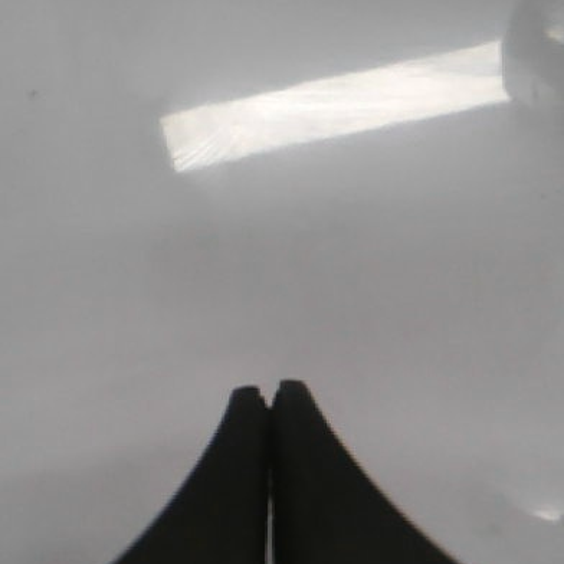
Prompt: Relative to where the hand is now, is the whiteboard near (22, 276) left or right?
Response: Left, judging by the image.

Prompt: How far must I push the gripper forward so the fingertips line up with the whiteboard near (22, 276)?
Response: Approx. 84 mm.

